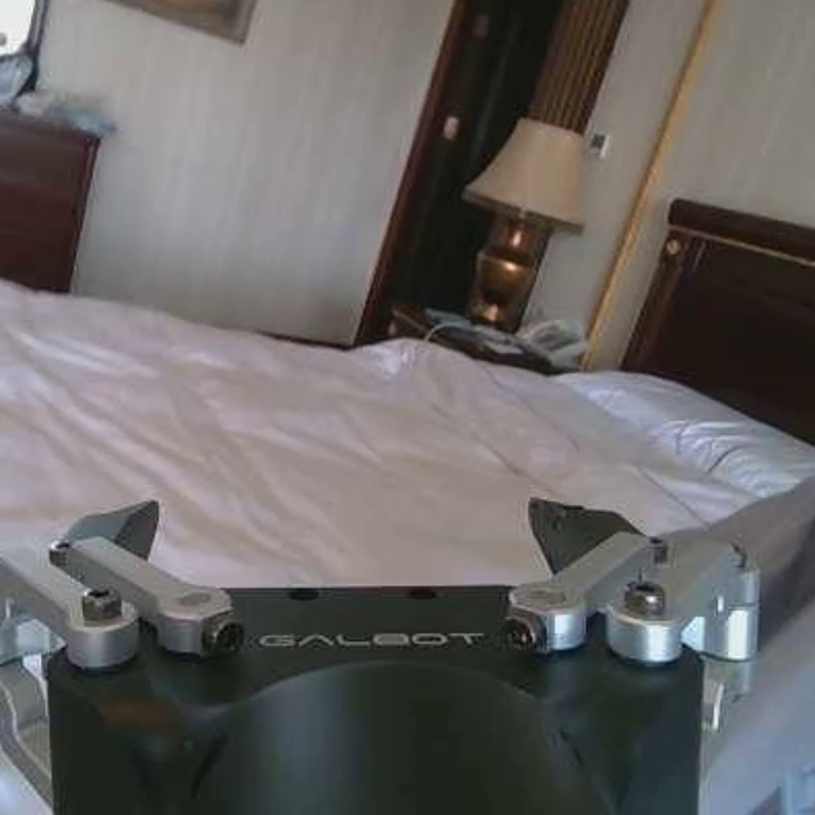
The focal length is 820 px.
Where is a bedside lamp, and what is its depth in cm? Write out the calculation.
Location: (531, 184)
Edge pixels: (473, 289), (570, 130)
Size in the image = sqrt((570 - 473)**2 + (289 - 130)**2) = 186 px
Physical size ~ 63.9 cm
Depth = focal length * physical size / size in the image = 820 * 63.9 / 186 = 281.7 cm
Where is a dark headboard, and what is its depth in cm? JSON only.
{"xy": [809, 329], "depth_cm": 210.9}
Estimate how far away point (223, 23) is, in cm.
357.9
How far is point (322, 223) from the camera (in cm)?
407.8
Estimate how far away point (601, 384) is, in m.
2.215
